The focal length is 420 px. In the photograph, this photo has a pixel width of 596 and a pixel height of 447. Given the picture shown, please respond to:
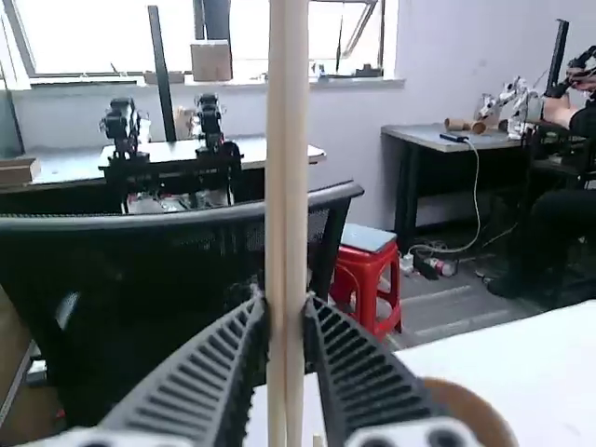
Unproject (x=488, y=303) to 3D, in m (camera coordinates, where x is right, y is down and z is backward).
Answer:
(0.675, 0.286, -1.438)

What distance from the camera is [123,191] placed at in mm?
992

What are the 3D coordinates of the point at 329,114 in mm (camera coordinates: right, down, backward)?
(165, -427, -1729)

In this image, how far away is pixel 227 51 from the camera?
60.18 inches

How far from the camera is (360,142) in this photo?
1812 mm

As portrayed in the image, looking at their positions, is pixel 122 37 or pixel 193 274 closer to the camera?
pixel 193 274

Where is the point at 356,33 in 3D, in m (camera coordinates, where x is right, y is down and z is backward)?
(0.266, -0.730, -1.671)

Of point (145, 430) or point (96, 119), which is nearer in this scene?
point (145, 430)

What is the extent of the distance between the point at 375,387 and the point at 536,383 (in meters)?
0.406

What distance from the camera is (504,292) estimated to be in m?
1.465

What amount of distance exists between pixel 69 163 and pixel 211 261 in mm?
993

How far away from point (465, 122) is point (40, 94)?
60.00 inches

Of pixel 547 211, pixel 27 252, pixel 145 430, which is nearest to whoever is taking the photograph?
pixel 145 430

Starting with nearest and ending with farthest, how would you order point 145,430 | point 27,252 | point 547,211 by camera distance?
point 145,430 < point 27,252 < point 547,211

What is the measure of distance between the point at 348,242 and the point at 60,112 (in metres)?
1.088

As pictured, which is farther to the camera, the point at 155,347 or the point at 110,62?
the point at 110,62

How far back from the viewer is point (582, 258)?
1.551m

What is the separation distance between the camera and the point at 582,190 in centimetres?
124.5

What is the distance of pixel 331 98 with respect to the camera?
170.9cm

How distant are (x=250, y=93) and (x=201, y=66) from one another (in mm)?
203

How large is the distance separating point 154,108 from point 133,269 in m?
1.203

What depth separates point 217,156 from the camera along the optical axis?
0.996 metres

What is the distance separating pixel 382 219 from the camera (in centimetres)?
199.5
